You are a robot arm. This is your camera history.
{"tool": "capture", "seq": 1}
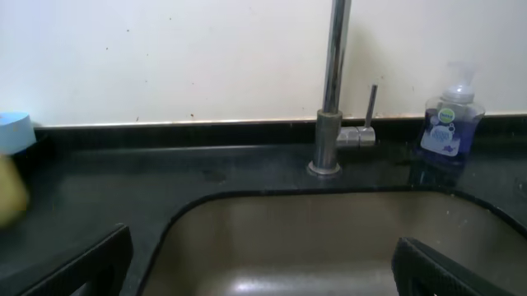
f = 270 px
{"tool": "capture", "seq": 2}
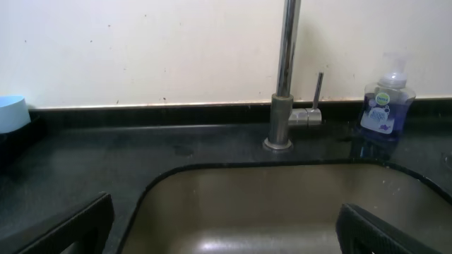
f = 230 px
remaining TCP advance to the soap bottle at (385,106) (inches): 12.3
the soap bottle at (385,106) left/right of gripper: right
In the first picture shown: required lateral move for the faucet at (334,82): right
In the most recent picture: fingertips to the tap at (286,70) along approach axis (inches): 11.4
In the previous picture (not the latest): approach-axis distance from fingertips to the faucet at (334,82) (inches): 11.4
